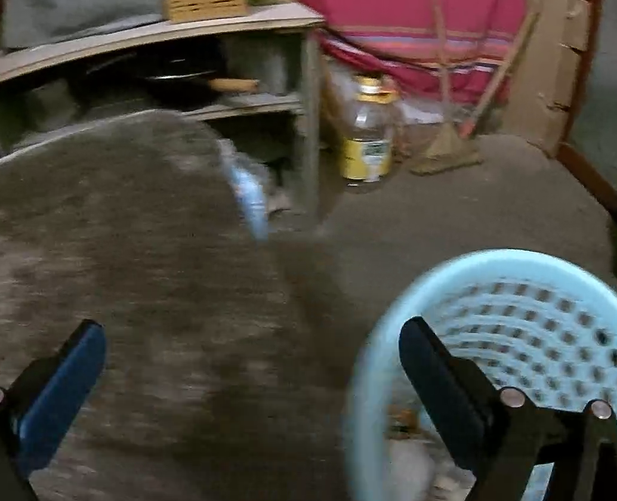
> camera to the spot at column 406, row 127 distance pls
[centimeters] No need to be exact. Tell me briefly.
About 125 cm from the camera.
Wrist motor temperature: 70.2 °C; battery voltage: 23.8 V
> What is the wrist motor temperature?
70.2 °C
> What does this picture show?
A gripper is over a dark surface beside a light blue perforated basket, with wooden shelves, a bottle with a yellow label and a broom in the background.
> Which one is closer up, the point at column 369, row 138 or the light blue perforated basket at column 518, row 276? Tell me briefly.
Going with the light blue perforated basket.
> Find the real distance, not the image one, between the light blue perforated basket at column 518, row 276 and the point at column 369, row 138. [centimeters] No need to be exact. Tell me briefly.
Just about 82 cm.
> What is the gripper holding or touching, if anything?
Nothing is held between its fingers.
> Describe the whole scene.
The view is of a dim, slightly blurry room with a dark grey surface in front and a light blue perforated basket at the lower right with some items inside. Behind them are wooden shelves holding a dark pan, a clear bottle with a yellow label, and a broom leaning near a bright pink striped cloth. Two dark gripper fingers reach in from the lower corners, apart from each other.
